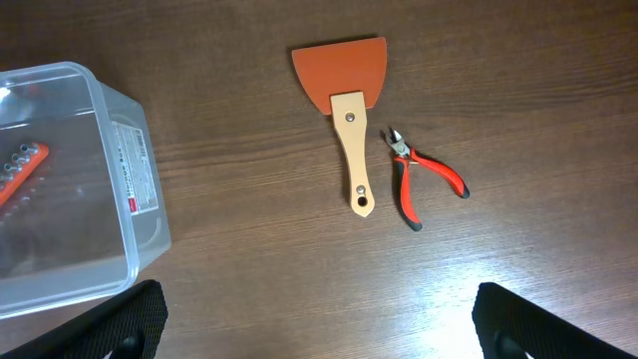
> Camera distance of the point at (334, 266) in centimeters? Answer in JSON.
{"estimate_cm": 35.8}
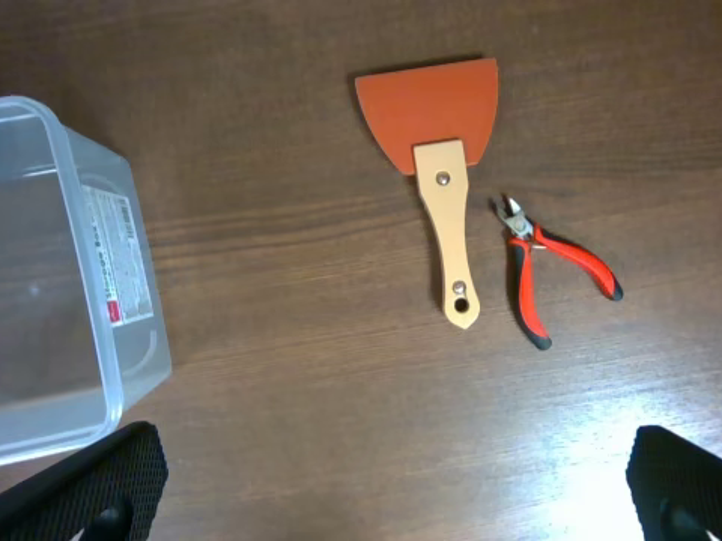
> Camera distance of the point at (373, 404) in centimeters? Answer in JSON.
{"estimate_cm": 35.7}
